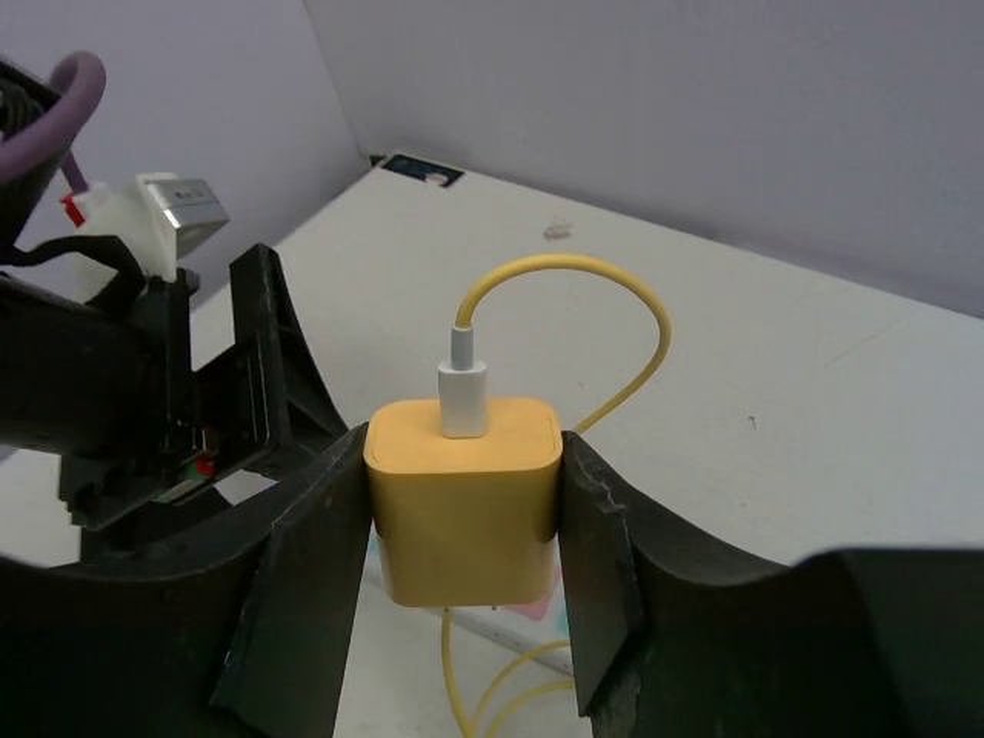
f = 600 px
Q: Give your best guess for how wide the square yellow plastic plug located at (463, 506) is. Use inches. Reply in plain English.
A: Edge to edge, the square yellow plastic plug located at (463, 506) spans 1.5 inches.
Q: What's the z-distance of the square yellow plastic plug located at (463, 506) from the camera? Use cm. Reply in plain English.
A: In this image, the depth of the square yellow plastic plug located at (463, 506) is roughly 12.5 centimetres.
